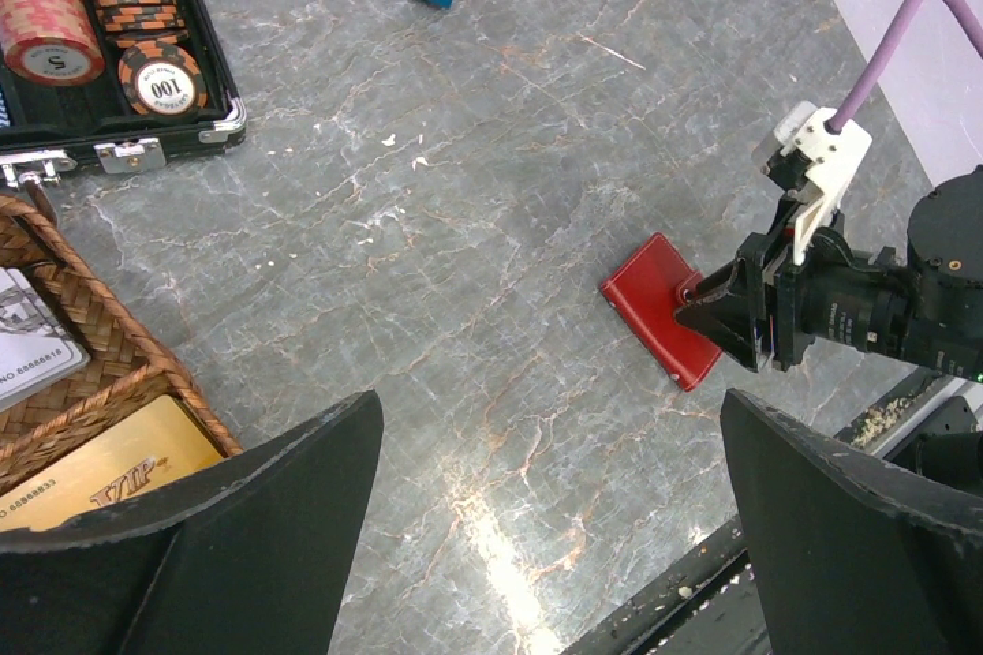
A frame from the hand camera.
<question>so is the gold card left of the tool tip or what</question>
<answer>yep</answer>
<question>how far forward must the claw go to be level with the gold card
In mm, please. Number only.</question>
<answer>55</answer>
